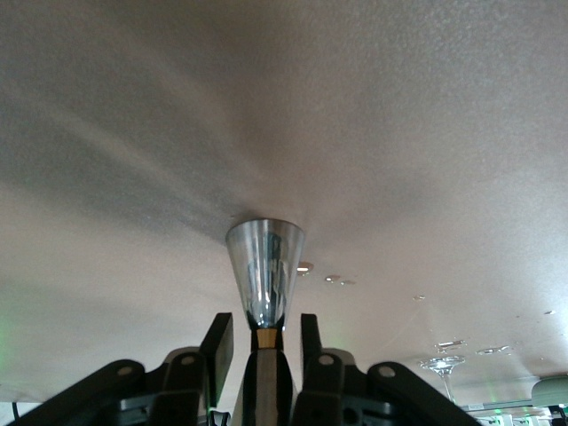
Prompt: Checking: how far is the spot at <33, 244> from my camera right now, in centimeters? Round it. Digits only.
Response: 16

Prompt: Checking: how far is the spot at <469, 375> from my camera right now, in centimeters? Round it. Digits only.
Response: 68

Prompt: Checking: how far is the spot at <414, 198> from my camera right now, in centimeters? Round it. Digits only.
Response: 16

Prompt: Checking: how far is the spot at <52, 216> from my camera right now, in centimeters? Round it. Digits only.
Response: 15

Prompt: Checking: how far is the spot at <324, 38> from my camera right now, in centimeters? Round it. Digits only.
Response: 9

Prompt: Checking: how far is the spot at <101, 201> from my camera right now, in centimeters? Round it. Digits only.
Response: 14

